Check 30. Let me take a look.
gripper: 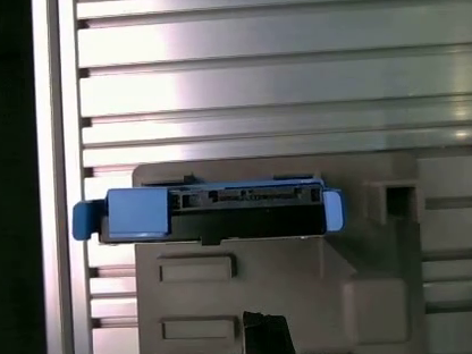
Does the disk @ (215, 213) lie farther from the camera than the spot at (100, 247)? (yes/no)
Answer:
no
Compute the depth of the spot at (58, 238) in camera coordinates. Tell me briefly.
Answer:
Roughly 0.359 m.
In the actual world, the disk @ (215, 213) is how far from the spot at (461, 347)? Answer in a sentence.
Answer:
I get 0.259 m.
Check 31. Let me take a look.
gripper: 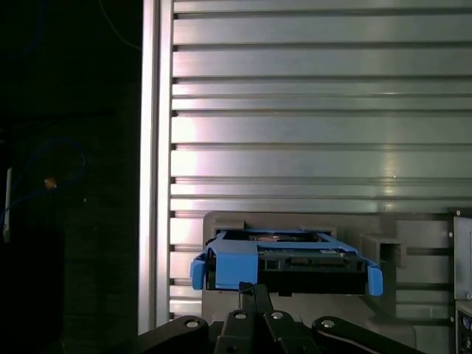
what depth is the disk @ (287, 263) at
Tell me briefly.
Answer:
0.183 m from the camera.
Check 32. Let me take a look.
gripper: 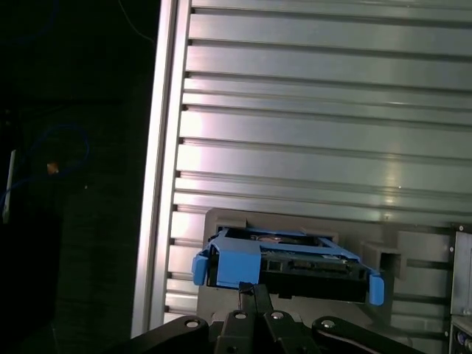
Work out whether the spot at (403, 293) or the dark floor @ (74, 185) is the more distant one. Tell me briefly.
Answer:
Farther: the dark floor @ (74, 185)
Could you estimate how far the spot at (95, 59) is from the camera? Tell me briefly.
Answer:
Estimated at 1.197 m.
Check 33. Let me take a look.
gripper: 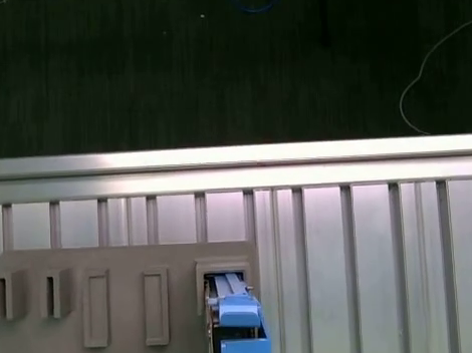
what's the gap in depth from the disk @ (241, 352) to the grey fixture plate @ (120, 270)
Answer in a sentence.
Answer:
The grey fixture plate @ (120, 270) is farther by 0.143 m.
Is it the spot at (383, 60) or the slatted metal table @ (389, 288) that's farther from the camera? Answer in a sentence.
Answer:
That's the spot at (383, 60).
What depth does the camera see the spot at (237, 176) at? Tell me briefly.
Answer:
Roughly 0.327 m from the viewpoint.
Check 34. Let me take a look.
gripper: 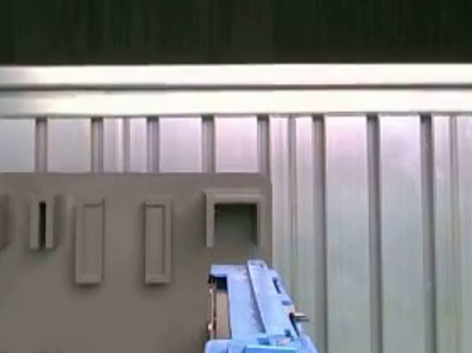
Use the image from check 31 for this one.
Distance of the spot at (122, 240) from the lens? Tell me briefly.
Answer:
Somewhere near 1.155 m.
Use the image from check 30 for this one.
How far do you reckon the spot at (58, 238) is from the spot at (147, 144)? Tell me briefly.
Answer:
Looks like 0.104 m.
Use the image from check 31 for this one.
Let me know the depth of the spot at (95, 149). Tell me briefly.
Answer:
Somewhere near 1.181 m.
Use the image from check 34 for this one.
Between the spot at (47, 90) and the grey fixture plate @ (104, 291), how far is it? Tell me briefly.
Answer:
~0.147 m
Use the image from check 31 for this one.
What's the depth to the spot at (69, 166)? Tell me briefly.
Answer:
Around 1.185 m.
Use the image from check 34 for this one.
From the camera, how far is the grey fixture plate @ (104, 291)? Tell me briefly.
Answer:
About 0.470 m from the camera.
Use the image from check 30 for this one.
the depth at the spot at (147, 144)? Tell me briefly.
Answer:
Around 0.355 m.
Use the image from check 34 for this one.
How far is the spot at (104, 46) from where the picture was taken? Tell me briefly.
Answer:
About 1.291 m from the camera.
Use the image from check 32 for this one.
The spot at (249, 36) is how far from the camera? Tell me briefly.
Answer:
Somewhere near 0.344 m.
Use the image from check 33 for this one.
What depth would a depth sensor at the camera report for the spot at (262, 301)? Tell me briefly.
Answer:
Somewhere near 0.316 m.
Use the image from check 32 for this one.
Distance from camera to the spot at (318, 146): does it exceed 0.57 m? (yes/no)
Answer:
no
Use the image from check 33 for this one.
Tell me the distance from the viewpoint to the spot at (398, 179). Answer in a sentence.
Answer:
It's about 0.336 m away.
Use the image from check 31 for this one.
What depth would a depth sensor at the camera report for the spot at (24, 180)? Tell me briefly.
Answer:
Roughly 1.192 m.
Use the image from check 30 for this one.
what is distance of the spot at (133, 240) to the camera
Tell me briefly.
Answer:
Roughly 0.196 m.
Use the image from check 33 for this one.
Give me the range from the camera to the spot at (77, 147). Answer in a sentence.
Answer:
It's roughly 1.099 m from the lens.
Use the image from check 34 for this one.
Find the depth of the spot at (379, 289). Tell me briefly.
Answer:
Roughly 0.495 m from the viewpoint.
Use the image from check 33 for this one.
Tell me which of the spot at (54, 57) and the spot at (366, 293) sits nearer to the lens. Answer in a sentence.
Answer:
The spot at (366, 293) is closer to the camera.
